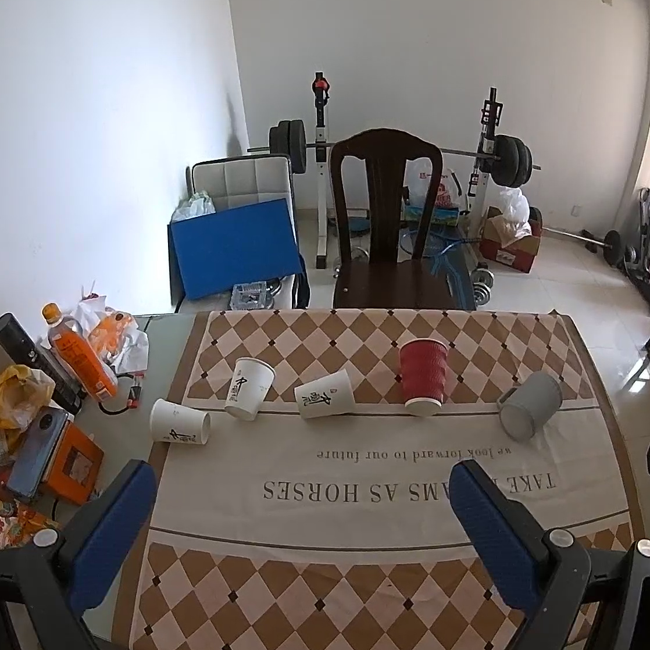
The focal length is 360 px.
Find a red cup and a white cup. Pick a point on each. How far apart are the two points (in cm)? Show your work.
Red cup: at (421, 355), depth ≈ 56.1 cm
White cup: at (254, 376), depth ≈ 58.0 cm
Offset across the image ≈ 27.5 cm
Depth offset = 58.0 - 56.1 = 1.9 cm
Distance = √(offset across the image² + depth offset²) = √(27.5² + 1.9²) = 27.6 cm
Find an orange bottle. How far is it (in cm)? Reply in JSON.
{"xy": [66, 337], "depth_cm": 50.7}
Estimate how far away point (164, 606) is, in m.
0.395
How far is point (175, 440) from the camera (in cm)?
54.5
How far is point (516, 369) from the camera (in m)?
0.612
